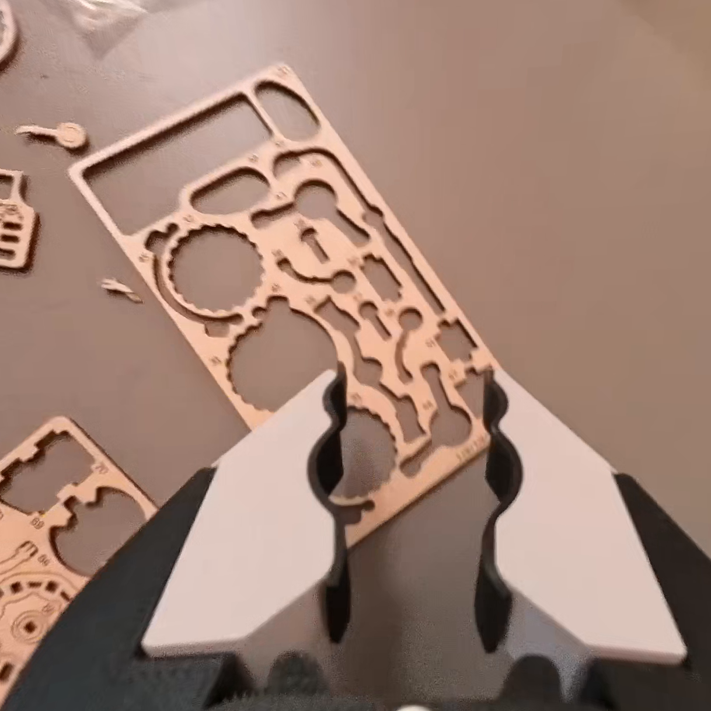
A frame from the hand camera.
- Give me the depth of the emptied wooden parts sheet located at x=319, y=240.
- 0.189 m
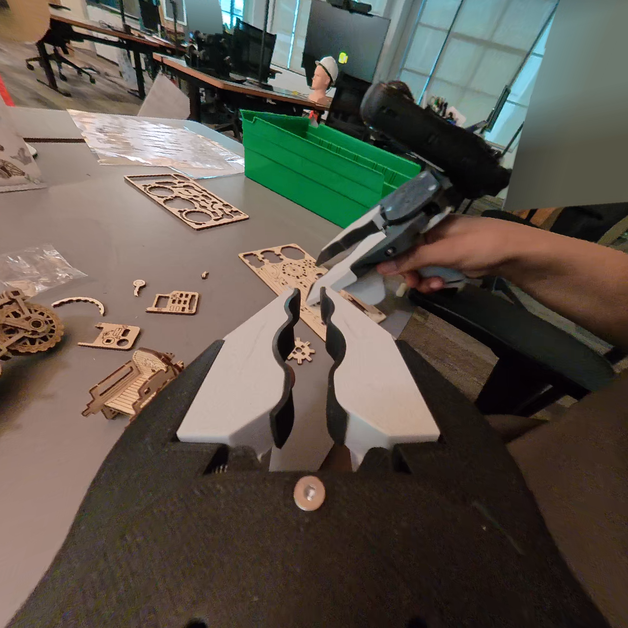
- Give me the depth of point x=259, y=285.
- 0.285 m
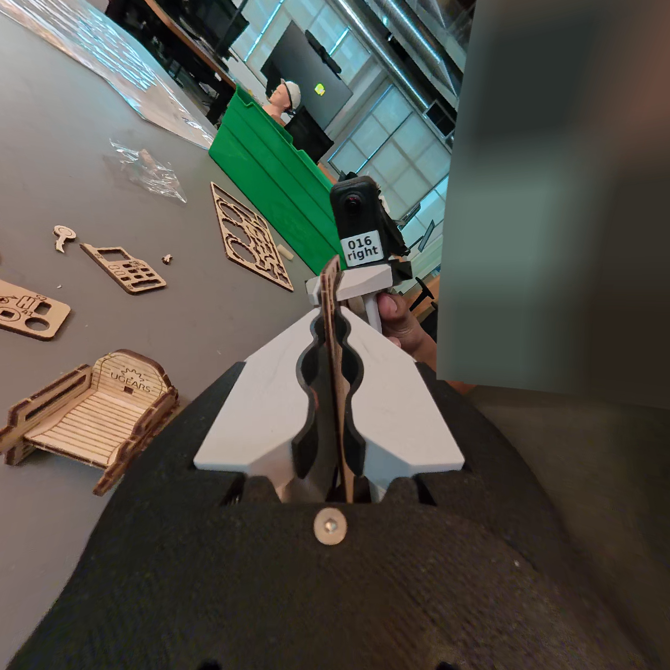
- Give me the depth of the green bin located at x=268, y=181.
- 0.427 m
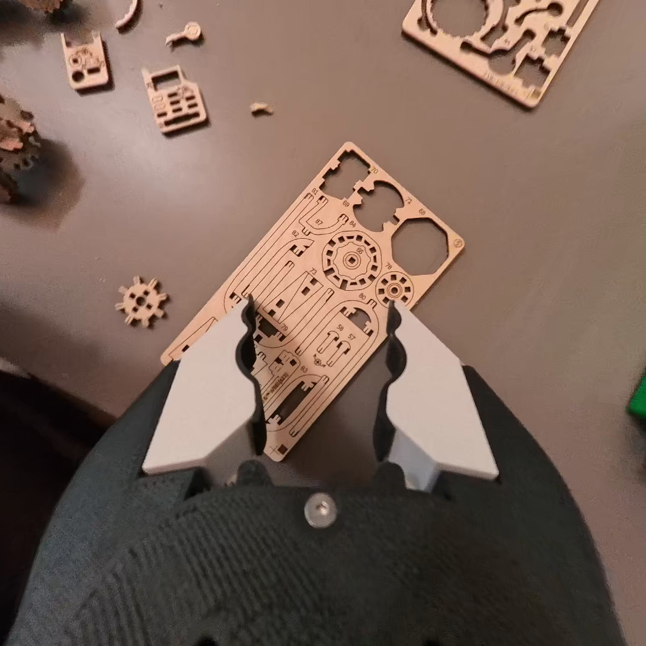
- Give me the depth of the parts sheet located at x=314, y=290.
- 0.156 m
